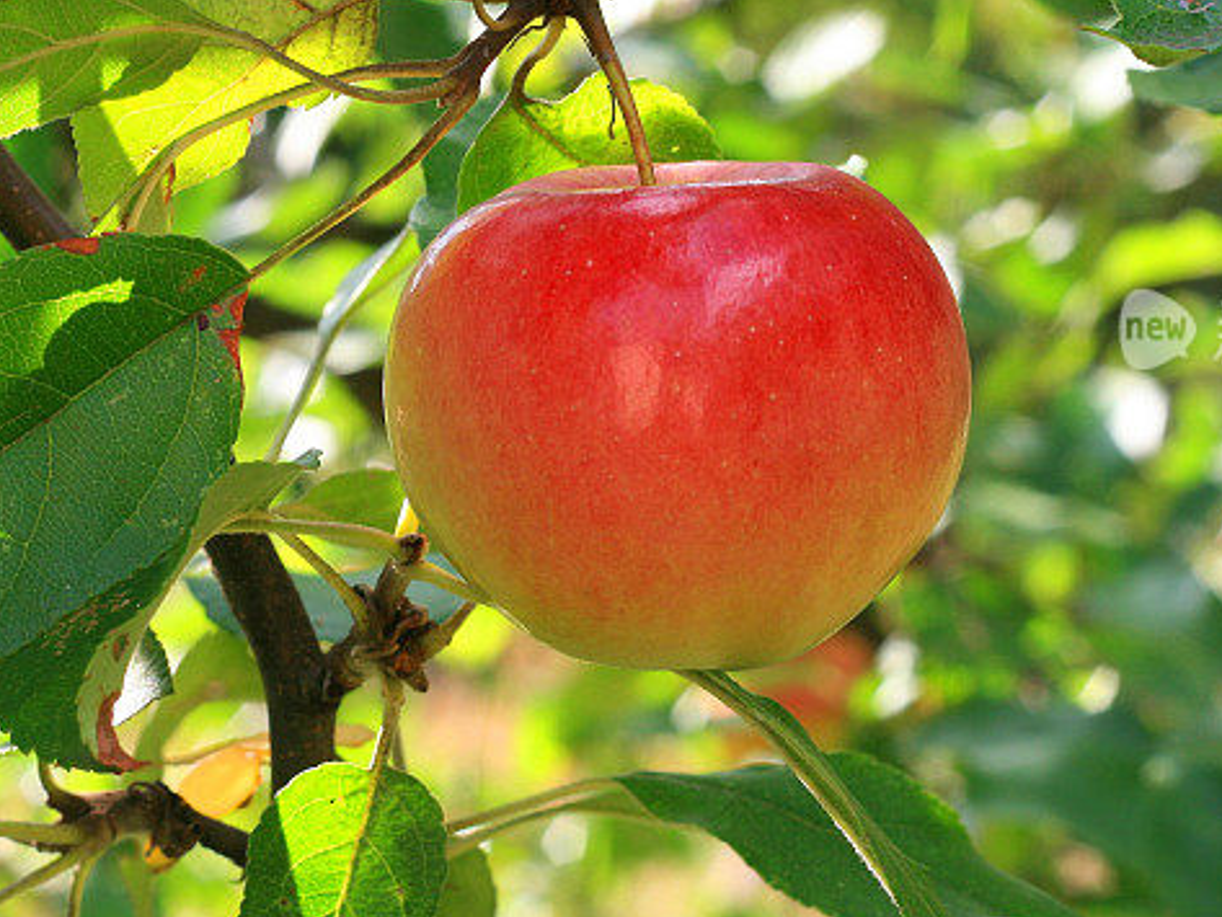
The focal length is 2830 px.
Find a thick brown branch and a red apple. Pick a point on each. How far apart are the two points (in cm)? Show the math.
Thick brown branch: pixel (280, 652), depth ≈ 38.1 cm
Red apple: pixel (680, 406), depth ≈ 33.1 cm
Difference across the image ≈ 6.4 cm
Depth difference = 38.1 - 33.1 = 5.0 cm
Total distance = √(difference across the image² + depth difference²) = √(6.4² + 5.0²) = 8.1 cm
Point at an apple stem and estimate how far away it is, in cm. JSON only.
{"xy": [616, 81], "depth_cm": 34.6}
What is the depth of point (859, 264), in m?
0.342
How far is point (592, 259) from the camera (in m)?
0.337
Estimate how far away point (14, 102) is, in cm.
34.2
